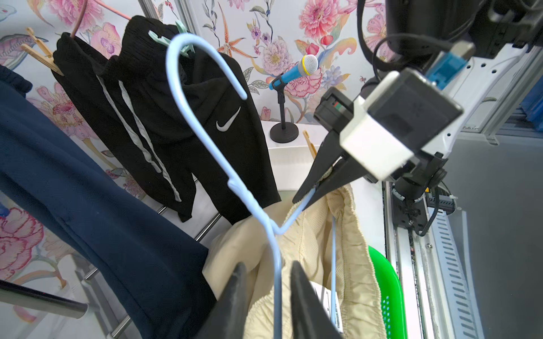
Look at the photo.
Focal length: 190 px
- the basket near (393,306) left or right of hand: right
- approach-axis distance from the jaw tips to the basket near (393,306) (cm): 10.3
- Aim at the basket near (393,306) image vertical direction: down
